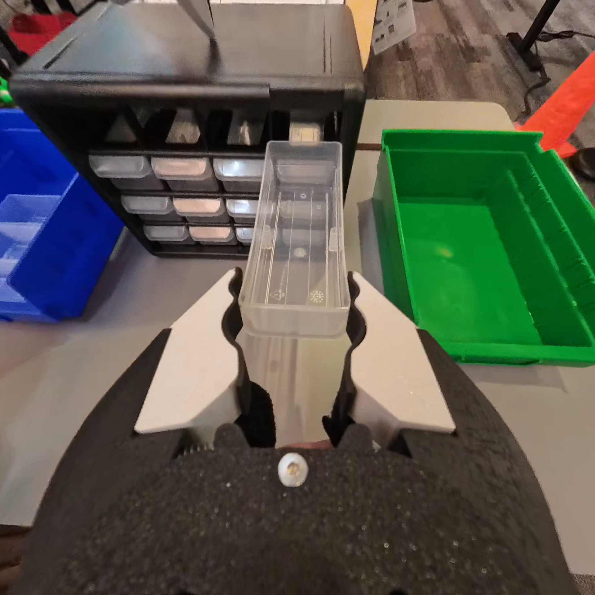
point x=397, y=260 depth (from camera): 266 mm
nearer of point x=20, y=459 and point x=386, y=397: Point x=386, y=397
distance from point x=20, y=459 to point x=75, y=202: 288 mm
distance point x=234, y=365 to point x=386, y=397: 45 mm
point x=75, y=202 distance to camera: 303 mm
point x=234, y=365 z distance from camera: 76 mm
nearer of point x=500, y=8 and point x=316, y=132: Point x=316, y=132
